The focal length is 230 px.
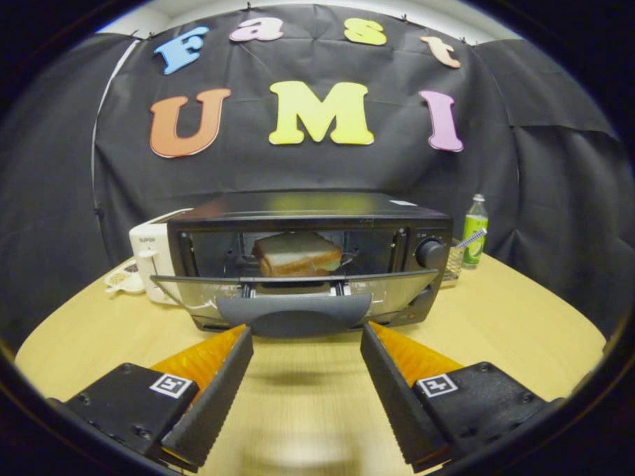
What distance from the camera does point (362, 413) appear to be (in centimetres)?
15.4

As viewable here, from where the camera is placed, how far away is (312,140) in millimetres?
763

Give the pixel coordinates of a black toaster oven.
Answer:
(309, 217)

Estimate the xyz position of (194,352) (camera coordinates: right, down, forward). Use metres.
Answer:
(-0.067, 0.071, 0.098)

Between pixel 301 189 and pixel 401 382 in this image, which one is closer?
pixel 401 382

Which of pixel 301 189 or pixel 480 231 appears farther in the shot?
pixel 301 189

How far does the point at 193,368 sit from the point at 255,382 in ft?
0.502

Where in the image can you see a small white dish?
[123,279]

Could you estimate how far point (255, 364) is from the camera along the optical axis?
22.1 centimetres

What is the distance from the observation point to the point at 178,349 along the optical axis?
225mm

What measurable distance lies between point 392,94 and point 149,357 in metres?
1.153

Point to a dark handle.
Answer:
(296,315)

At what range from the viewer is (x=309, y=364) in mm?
227

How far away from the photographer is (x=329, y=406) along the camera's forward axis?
16.6cm

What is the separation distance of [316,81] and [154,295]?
97.9 centimetres

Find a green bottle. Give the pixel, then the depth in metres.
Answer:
[471, 226], 0.485 metres

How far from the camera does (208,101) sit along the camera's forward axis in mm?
687

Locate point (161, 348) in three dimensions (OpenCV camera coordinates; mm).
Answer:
(-206, 167, 219)

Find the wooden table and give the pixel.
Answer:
[520,321]

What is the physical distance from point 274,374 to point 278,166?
28.68 inches

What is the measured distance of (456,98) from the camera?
72.8 cm

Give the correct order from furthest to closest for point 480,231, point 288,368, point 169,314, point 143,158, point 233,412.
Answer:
point 143,158, point 480,231, point 169,314, point 288,368, point 233,412

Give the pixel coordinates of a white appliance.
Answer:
[147,255]
